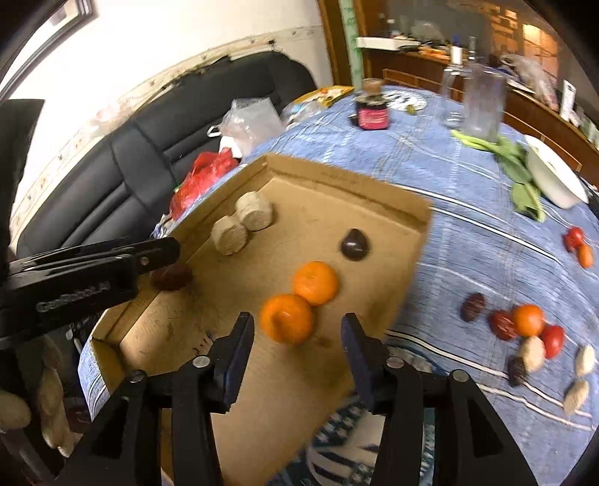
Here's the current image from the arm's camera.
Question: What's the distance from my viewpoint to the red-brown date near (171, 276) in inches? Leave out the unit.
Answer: 7.9

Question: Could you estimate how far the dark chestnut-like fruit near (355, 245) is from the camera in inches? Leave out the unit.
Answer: 7.2

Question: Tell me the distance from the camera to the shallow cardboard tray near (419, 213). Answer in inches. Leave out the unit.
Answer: 7.1

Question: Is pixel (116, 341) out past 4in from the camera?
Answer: Yes.

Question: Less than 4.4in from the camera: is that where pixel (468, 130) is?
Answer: No.

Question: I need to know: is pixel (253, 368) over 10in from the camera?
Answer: No.

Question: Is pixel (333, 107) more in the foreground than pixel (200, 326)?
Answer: No.

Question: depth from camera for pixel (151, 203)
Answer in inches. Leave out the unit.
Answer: 31.0

